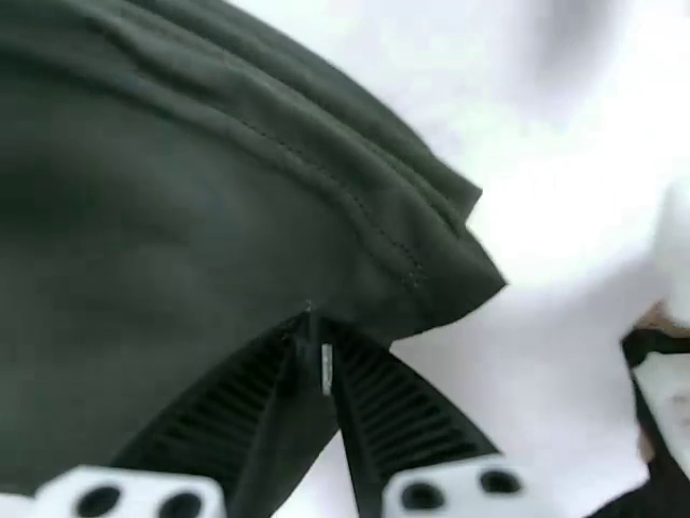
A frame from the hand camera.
the dark shirt at (194, 215) camera distance (centimeters): 13
viewer distance to the point at (230, 407) (centimeters): 9
the point at (533, 449) farther than the point at (556, 40) by (centimeters): 6
Euclidean distance the dark shirt at (194, 215) to the point at (588, 58) (centimeters): 10
lens-to-point at (453, 112) distance (centimeters): 12
the point at (233, 226) camera range (centimeters): 13
camera depth of the point at (588, 58) (centimeters): 11
